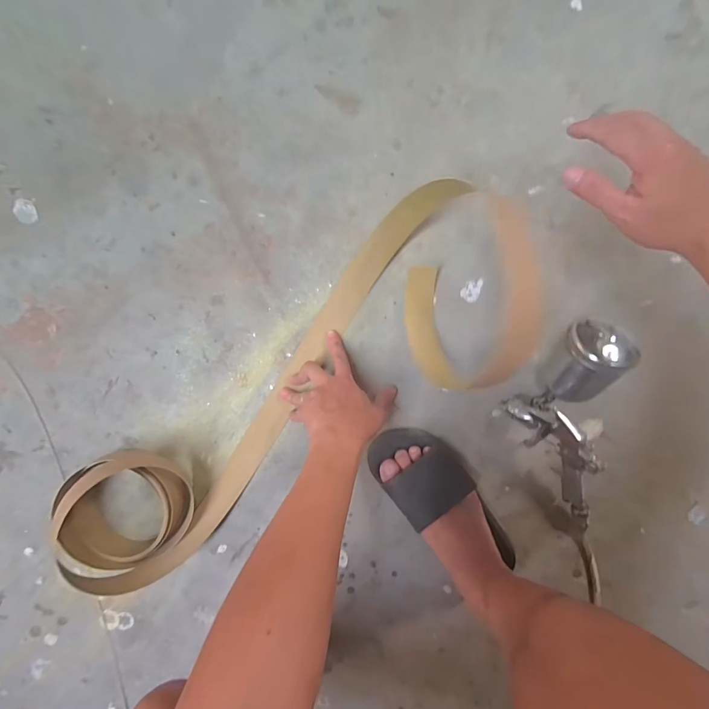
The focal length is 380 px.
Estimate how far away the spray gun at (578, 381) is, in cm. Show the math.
Edge pixels: (631, 339), (574, 524)
True size ≈ 25.0 cm
Size in the image = √((631 - 574)² + (524 - 339)²) = 194 px
Depth = focal length × true size / size in the image = 380 × 25.0 / 194 = 49.0 cm
